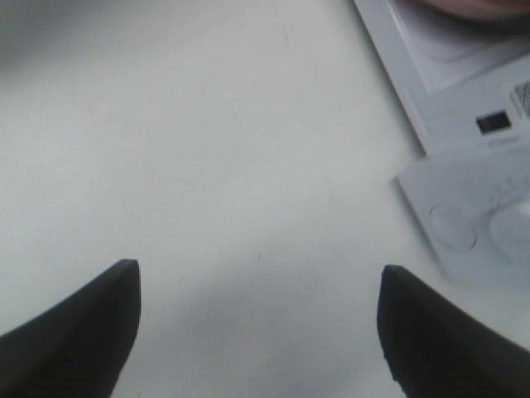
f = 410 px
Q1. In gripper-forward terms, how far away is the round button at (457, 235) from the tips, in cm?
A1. 15 cm

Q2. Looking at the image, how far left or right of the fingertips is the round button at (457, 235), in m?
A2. right by 0.13 m

